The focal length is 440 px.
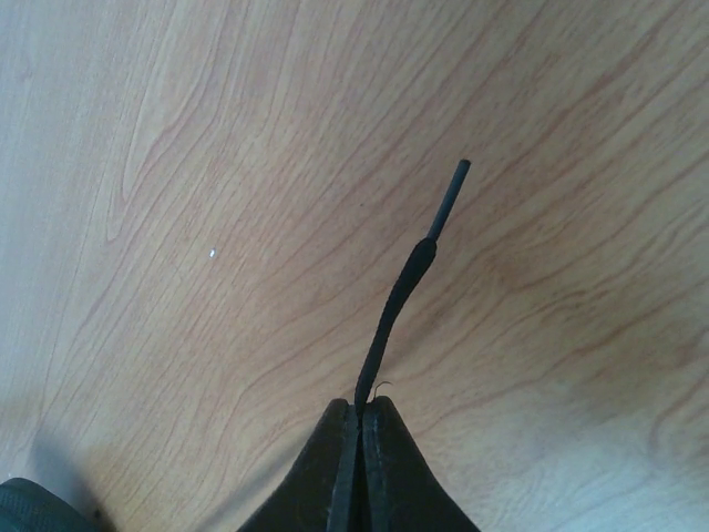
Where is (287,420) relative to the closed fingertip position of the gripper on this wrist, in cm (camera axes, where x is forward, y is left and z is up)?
(6.4, 2.6, -2.3)

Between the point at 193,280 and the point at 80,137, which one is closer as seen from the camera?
the point at 193,280

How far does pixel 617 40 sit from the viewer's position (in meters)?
0.091

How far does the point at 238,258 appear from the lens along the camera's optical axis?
0.539 feet

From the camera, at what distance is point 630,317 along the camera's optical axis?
9.6 cm

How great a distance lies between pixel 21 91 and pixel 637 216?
322 mm

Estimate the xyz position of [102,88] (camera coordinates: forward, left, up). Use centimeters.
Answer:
(20.7, 12.2, 8.5)

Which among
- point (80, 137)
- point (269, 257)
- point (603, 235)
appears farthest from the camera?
point (80, 137)

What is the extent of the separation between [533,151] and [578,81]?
0.057 ft

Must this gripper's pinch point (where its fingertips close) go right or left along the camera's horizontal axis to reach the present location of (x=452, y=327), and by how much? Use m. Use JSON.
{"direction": "right", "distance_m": 0.026}

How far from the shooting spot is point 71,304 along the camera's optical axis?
0.248 meters

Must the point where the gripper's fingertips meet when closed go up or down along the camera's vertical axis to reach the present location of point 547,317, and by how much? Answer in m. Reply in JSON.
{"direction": "up", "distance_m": 0.021}

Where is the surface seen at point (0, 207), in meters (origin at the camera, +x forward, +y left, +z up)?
(0.293, 0.242, 0.039)

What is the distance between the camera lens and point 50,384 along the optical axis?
0.906 ft

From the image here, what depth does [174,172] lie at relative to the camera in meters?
0.181

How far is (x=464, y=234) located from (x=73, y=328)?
239mm

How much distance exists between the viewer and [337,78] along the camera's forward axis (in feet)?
0.432

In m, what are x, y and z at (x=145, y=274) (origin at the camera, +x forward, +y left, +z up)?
(0.201, 0.098, -0.004)

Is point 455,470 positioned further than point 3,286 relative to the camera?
No

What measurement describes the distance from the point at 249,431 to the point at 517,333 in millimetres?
114

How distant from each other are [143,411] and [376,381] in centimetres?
14.3

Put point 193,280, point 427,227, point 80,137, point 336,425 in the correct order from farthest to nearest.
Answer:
point 80,137, point 193,280, point 427,227, point 336,425

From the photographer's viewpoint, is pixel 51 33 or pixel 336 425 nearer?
pixel 336 425

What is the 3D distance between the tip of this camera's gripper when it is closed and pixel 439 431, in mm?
40

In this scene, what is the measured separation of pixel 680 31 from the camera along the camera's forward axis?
86 millimetres

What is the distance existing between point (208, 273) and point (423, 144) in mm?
103

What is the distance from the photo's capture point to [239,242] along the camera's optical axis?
0.535 feet
